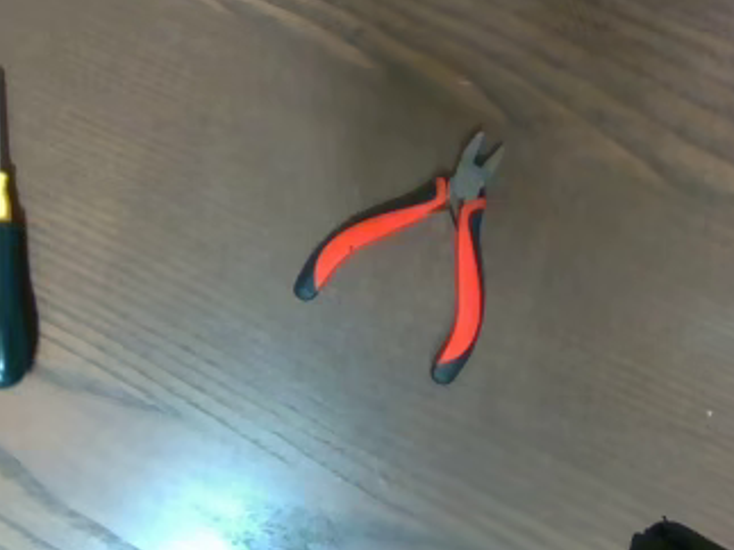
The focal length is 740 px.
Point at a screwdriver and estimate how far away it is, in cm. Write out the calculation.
Position in the image: (7, 305)
Endpoints: (6, 92), (6, 387)
Size in pixels = 387 - 92 = 295 px
Real size ≈ 14.2 cm
Distance = focal length · real size / size in pixels = 740 · 14.2 / 295 = 35.6 cm
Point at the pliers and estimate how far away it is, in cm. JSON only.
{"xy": [453, 194], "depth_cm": 32.8}
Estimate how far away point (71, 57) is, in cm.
35.2
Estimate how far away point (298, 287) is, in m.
0.34
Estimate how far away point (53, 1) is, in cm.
35.4
